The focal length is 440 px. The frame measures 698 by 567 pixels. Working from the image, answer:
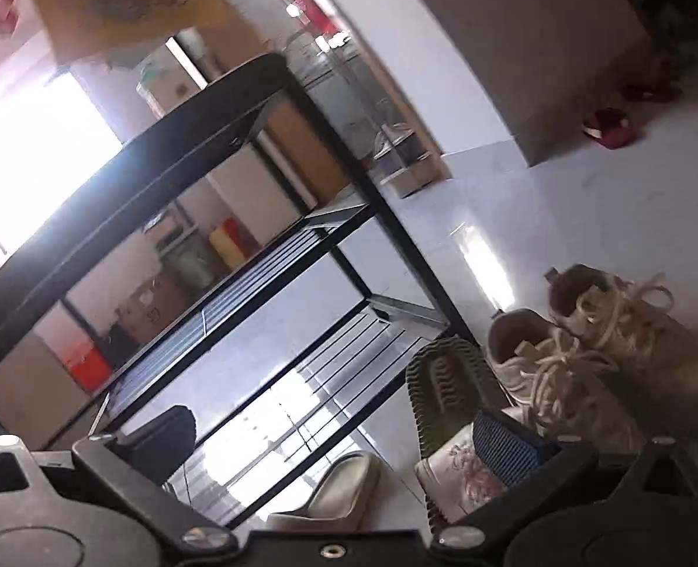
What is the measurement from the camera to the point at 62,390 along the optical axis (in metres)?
0.988

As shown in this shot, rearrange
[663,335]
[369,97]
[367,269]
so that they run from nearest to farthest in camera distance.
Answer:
[663,335] < [367,269] < [369,97]

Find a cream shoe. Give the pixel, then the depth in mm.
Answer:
(339, 493), 506 mm

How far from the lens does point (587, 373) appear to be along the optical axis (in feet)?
1.058

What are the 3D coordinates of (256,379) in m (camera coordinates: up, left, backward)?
(-0.232, 0.227, -1.030)

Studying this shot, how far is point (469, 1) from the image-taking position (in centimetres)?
99.1

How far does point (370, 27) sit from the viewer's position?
3.926 ft

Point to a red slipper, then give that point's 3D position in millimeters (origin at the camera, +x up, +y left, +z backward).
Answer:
(611, 127), at (399, -653, -893)

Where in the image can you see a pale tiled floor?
(655,170)

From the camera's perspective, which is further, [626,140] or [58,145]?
[58,145]

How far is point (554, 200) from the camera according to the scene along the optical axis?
83.5 cm

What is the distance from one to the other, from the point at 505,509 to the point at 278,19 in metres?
3.586

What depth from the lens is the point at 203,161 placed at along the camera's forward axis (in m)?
0.659

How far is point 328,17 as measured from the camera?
136.3 cm

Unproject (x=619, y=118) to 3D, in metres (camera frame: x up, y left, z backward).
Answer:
(0.430, -0.687, -0.894)

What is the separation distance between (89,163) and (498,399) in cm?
340.8

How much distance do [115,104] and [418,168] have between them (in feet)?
8.392

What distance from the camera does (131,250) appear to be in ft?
9.198

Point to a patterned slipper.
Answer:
[451, 429]

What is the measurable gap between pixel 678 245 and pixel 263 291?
56.2 cm

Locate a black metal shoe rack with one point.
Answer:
(240, 299)

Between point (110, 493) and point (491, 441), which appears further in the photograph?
point (491, 441)
